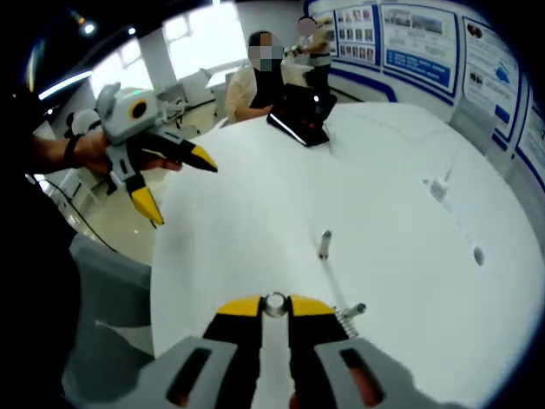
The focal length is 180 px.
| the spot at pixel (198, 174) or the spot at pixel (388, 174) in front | the spot at pixel (388, 174) |
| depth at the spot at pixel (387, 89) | 178 centimeters |
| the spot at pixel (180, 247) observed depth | 29 centimeters |
